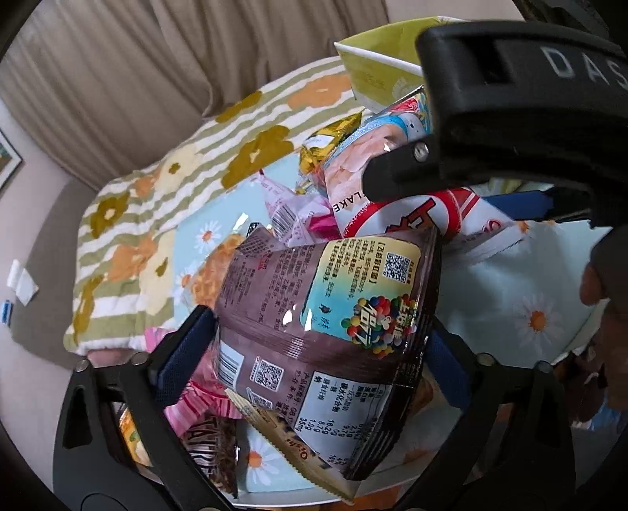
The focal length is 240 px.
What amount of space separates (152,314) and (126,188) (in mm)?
895

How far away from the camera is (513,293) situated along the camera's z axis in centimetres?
15.6

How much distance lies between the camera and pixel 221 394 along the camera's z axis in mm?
142

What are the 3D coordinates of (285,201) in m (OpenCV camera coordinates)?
(-0.023, -0.031, 0.186)

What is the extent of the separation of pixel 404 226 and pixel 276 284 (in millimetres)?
65

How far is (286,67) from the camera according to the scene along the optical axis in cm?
112.1

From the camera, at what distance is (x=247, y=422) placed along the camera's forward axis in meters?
0.180

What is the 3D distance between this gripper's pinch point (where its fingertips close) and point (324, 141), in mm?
148

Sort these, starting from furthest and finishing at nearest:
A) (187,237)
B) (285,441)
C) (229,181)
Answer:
(229,181) → (187,237) → (285,441)

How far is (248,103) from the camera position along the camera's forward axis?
100.5 cm

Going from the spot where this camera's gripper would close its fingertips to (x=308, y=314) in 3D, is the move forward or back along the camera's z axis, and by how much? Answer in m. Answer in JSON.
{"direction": "back", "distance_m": 0.039}

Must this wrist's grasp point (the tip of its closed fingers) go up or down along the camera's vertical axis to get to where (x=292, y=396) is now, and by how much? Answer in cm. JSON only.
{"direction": "down", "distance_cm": 2.8}

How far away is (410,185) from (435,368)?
0.076 metres

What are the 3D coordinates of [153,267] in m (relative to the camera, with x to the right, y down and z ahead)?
(-0.496, 0.081, 0.621)

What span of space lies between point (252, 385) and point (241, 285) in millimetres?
48

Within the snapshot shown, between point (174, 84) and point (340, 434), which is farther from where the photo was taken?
point (174, 84)

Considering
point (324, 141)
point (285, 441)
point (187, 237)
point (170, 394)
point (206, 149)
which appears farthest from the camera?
point (206, 149)

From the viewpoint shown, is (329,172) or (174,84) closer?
(329,172)

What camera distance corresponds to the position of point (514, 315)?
0.146 meters

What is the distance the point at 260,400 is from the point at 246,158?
0.777 m

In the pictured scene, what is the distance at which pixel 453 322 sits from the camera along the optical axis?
170 millimetres

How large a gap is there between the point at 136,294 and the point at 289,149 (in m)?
0.658

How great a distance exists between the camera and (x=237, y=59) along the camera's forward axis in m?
0.978

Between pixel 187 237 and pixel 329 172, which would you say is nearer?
pixel 329 172

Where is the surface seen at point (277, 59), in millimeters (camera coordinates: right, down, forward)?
(-209, -1017, 1066)

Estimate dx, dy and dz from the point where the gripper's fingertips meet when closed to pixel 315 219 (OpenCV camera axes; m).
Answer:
(0.001, -0.050, 0.041)

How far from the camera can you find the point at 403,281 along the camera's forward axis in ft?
0.299
